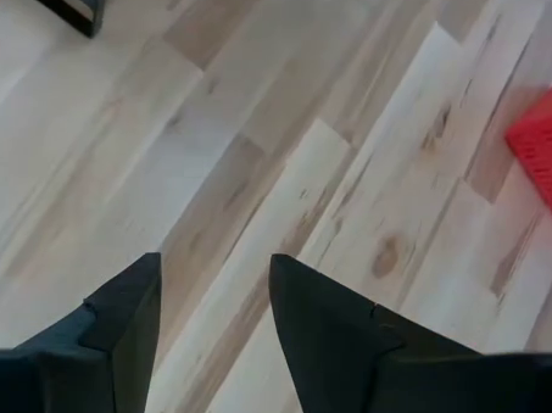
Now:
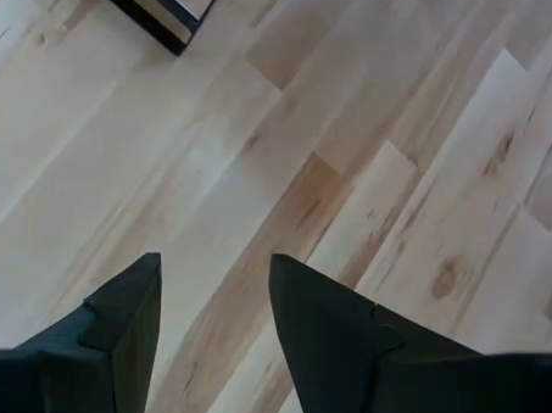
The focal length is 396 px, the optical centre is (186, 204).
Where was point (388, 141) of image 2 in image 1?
[318, 120]
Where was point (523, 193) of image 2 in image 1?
[463, 167]
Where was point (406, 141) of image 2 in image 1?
[338, 119]
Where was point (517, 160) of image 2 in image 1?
[455, 134]
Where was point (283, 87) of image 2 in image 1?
[205, 67]
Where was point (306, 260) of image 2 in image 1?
[235, 242]
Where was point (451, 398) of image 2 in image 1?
on the gripper
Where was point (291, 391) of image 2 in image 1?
[225, 379]
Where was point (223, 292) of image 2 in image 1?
hidden
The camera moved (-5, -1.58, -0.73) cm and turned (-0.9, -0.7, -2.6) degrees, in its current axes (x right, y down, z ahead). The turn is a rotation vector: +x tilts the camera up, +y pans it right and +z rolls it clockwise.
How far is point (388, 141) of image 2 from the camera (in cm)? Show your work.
In image 1: (318, 120)
Lens distortion: small
Without the rotation = (318, 120) rotated by (0.9, 0.7, 2.6) degrees = (328, 119)
Shift in x = 328 - 388 = -60 px
Pixels from centre = 328 - 186 = 142 px
Depth = (focal length * move right - pixels from centre * move ahead) / shift = (396 * (-5) - 142 * (-0.73)) / (-60) = (-1980 - (-103.66)) / (-60) = -1876.34 / (-60) = 31.3 cm
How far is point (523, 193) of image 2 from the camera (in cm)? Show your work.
In image 1: (463, 167)
Lens distortion: small
Without the rotation = (463, 167) rotated by (0.9, 0.7, 2.6) degrees = (472, 173)
Shift in x = 472 - 523 = -51 px
Pixels from centre = 472 - 186 = 286 px
Depth = (focal length * move right - pixels from centre * move ahead) / shift = (396 * (-5) - 286 * (-0.73)) / (-51) = (-1980 - (-208.78)) / (-51) = -1771.22 / (-51) = 34.7 cm
